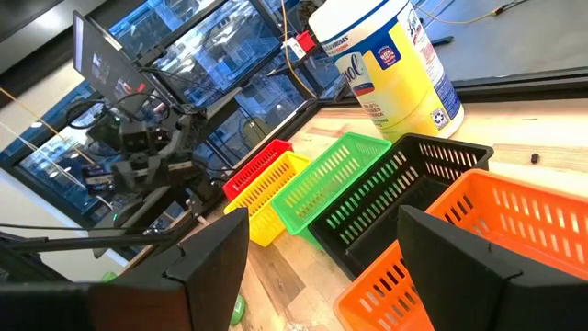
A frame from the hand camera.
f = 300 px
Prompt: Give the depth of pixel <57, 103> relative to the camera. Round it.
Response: In camera coordinates, pixel <57, 103> has a depth of 10 ft.

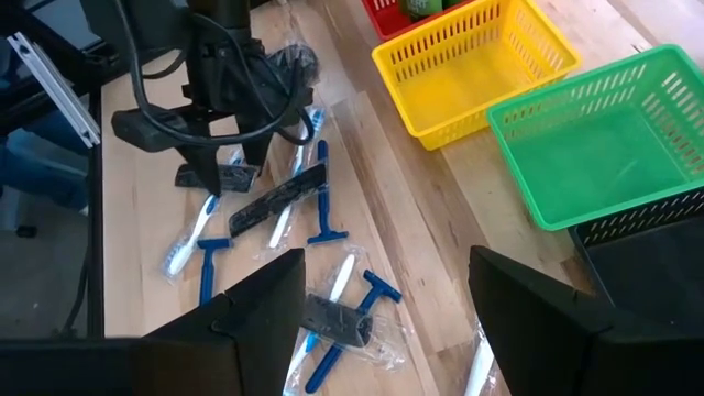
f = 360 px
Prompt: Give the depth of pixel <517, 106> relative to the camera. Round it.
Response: In camera coordinates, pixel <517, 106> has a depth of 1 ft.

